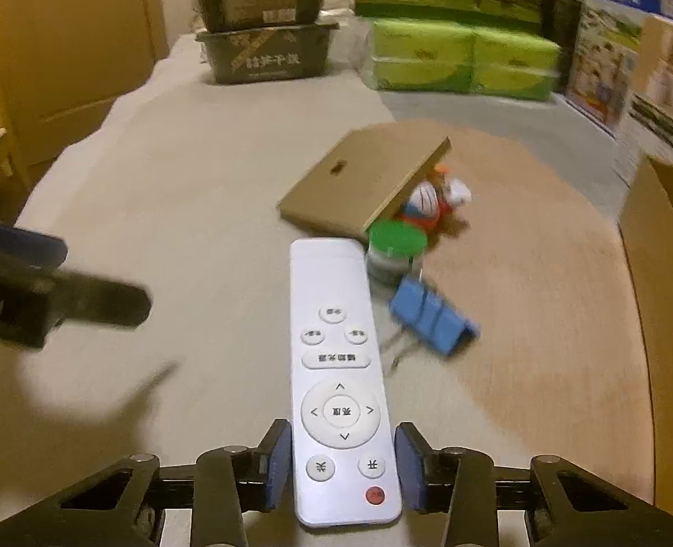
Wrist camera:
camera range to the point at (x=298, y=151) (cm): 36.9
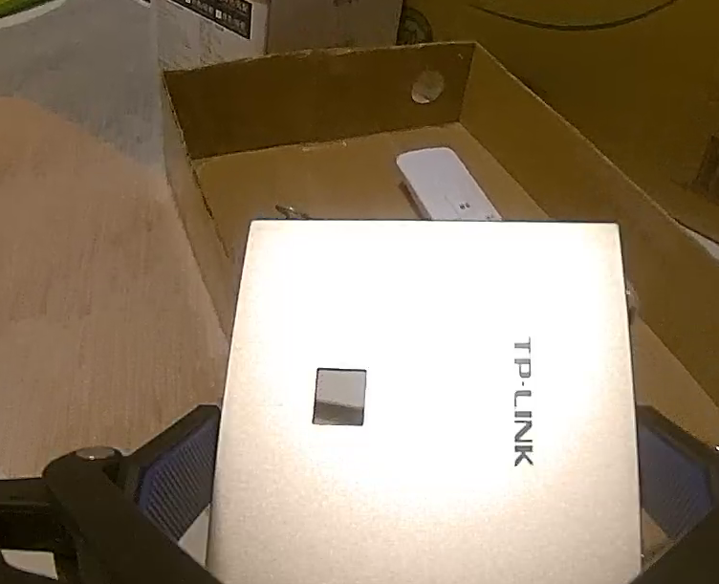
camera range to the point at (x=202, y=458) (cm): 13.3
